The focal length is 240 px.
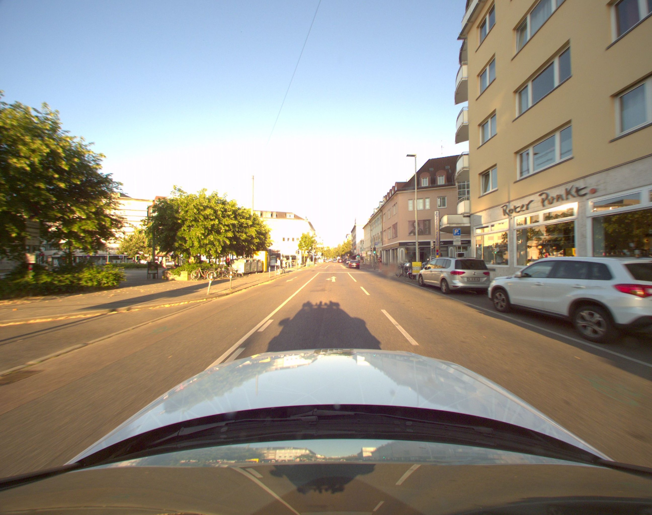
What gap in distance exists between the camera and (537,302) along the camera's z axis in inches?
229

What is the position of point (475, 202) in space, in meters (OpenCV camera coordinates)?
(9.52, -3.48, 16.03)

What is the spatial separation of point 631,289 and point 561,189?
315 inches

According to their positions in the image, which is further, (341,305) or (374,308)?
(341,305)

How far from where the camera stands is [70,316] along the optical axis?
6.91 meters

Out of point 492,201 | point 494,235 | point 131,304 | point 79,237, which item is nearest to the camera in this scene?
point 131,304

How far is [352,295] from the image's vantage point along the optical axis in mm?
9922

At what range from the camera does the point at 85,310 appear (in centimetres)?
731

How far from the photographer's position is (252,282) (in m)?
16.8

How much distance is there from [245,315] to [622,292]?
7.87 meters

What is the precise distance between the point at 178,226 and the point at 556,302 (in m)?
20.2

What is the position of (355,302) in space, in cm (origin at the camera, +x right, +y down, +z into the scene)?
(84, 156, 827)

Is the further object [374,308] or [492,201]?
[492,201]

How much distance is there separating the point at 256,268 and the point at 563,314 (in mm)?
23696

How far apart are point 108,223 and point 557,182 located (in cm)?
1960

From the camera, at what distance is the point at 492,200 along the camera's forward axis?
46.9 feet

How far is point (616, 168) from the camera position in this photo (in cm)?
801

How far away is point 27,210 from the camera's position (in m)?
9.13

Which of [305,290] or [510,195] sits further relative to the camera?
[510,195]

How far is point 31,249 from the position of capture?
10469 mm

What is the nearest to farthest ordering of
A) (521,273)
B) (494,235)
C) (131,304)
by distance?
(521,273), (131,304), (494,235)

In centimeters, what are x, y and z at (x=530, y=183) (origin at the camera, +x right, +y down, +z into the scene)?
(944, -340, 1155)

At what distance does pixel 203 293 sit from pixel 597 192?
15.7 m
